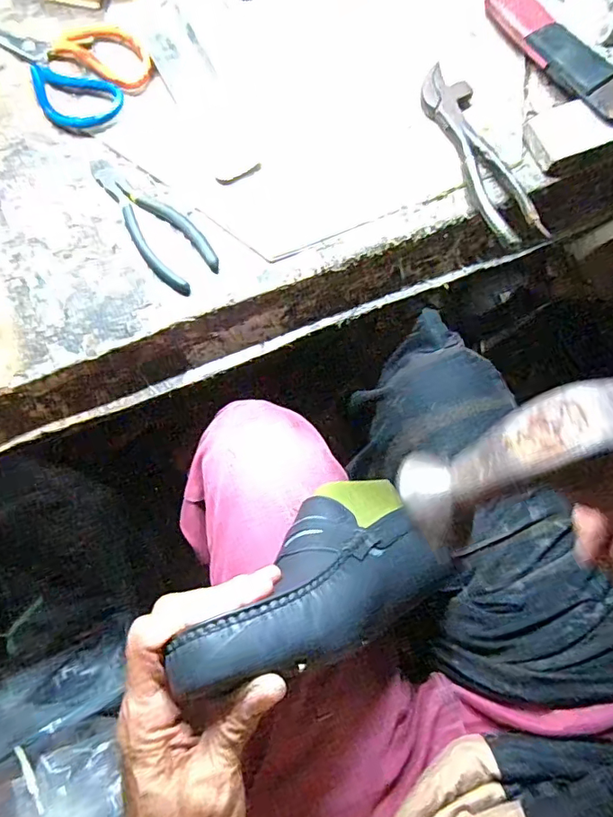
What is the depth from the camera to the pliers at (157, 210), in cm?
44.9
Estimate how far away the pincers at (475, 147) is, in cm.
45.4
